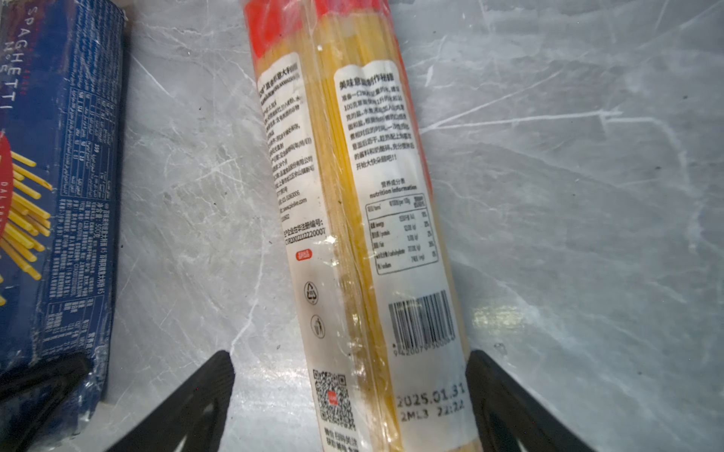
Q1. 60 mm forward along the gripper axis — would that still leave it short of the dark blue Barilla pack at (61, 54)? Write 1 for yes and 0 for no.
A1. 1

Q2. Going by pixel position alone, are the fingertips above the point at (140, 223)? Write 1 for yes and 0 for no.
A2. 0

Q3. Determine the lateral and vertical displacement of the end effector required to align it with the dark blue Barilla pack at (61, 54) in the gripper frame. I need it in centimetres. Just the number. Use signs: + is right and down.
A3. -18.3, -10.3

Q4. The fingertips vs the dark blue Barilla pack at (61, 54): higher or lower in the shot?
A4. lower

